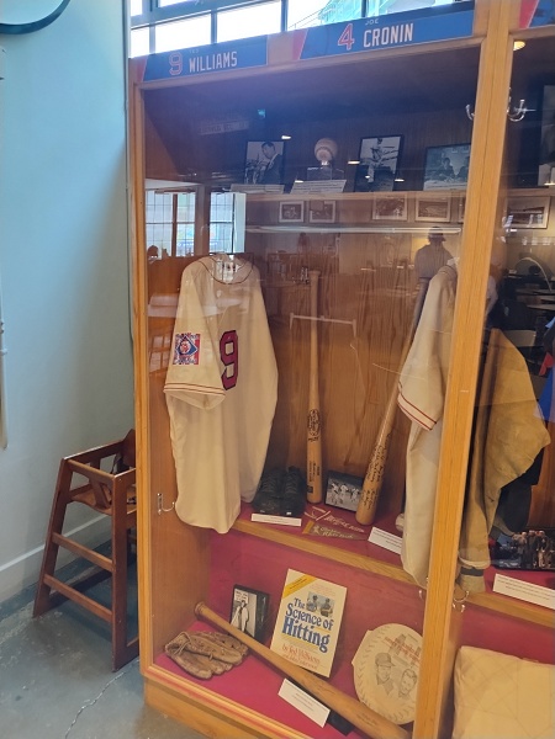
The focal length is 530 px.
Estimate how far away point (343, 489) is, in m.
1.995
